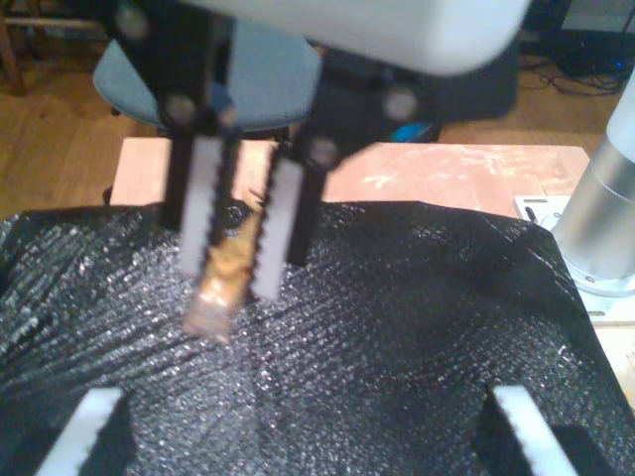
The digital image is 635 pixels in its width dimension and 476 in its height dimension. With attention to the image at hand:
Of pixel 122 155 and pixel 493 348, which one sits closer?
pixel 493 348

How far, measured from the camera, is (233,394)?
1.386ft

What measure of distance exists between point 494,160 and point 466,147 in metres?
0.038

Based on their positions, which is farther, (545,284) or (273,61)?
(273,61)

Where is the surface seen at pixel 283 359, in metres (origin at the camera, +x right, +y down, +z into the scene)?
(-0.026, 0.086, 0.444)

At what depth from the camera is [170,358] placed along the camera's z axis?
1.432 ft

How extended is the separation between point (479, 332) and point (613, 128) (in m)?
0.227

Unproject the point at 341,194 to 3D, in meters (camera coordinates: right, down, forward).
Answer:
(0.026, -0.054, 0.681)

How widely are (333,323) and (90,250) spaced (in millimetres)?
204

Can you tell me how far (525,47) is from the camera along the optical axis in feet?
6.874

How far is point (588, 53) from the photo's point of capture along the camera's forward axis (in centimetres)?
217.6

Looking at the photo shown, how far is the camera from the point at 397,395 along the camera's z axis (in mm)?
432

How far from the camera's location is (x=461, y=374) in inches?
17.67

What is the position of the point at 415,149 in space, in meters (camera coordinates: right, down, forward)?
(0.119, -0.116, 0.750)

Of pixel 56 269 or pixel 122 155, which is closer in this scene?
pixel 56 269

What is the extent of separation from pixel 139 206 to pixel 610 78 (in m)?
2.099

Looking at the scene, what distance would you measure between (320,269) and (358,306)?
47 mm

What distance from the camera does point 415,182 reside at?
708mm

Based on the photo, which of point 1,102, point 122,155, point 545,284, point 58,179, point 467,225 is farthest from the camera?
point 1,102

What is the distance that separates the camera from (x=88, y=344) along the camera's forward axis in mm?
439

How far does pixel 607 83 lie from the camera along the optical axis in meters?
2.138

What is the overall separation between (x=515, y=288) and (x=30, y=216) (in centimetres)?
41.1

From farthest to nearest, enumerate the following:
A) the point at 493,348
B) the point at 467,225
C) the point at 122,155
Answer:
the point at 122,155 > the point at 467,225 > the point at 493,348
